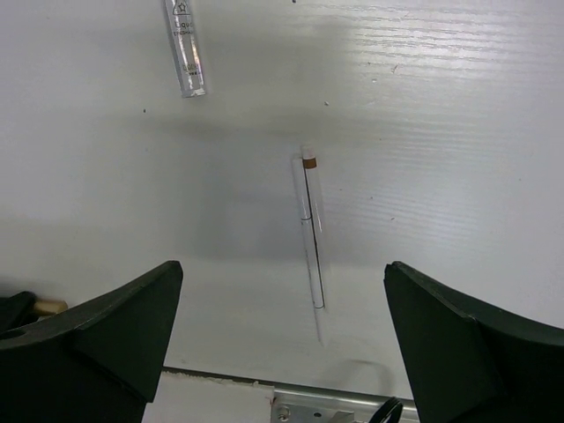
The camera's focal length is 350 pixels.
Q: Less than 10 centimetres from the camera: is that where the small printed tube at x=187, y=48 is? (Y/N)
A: N
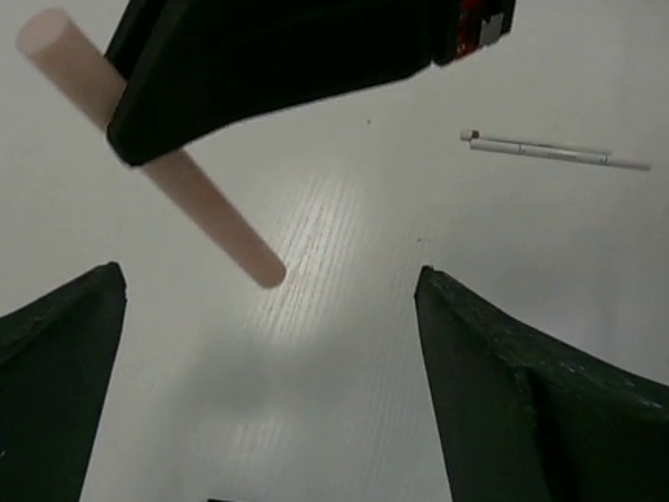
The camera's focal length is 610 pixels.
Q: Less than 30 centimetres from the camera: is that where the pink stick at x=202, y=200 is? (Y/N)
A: Y
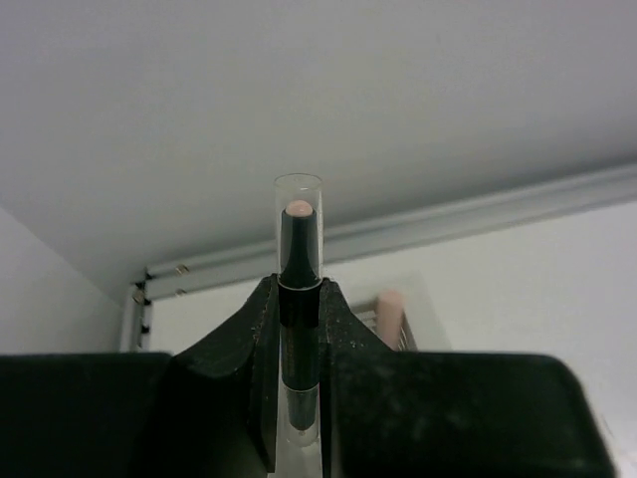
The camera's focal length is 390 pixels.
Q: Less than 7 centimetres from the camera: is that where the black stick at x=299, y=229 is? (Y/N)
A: N
